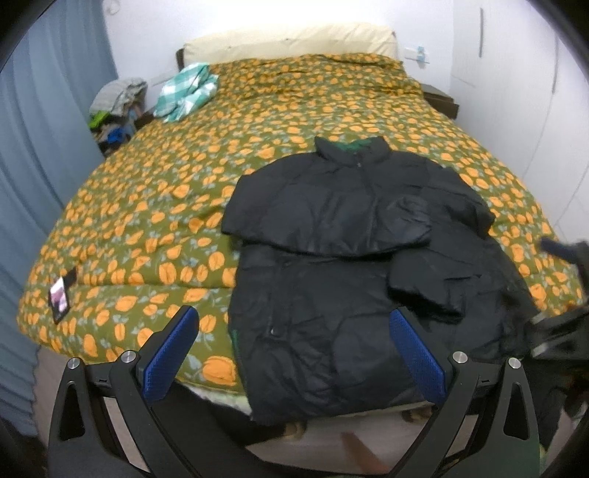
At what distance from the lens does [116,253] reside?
43.4cm

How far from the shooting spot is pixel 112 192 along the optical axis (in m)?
0.65

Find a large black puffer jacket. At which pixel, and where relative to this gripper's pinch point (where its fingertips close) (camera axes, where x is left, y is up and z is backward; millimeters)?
[332,257], offset (-58, 17, -212)

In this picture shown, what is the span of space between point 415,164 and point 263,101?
35.20 inches

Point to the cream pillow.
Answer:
[287, 43]

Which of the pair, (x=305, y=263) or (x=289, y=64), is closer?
(x=305, y=263)

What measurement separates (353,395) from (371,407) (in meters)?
0.04

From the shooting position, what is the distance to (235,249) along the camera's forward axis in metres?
0.41

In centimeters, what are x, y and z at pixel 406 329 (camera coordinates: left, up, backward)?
(-5.2, -3.9, -9.1)

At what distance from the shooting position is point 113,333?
27.8 cm

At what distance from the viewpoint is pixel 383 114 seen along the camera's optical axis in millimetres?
825

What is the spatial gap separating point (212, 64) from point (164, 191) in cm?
139.6

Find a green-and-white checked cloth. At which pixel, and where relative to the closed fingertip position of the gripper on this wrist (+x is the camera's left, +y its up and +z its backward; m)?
(185, 91), offset (0.704, 1.037, -0.963)

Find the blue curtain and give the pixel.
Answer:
[43, 129]

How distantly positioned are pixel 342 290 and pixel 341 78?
1.32 metres

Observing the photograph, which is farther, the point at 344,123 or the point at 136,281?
the point at 344,123

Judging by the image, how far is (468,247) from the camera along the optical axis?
28.7cm

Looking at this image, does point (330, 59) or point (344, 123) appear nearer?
point (344, 123)

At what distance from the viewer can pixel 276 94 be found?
1.07 m

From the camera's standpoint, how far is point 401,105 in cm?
90.7

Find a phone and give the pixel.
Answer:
(60,296)

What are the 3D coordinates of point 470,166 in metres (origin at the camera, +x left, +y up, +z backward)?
(-0.572, 0.257, -0.536)
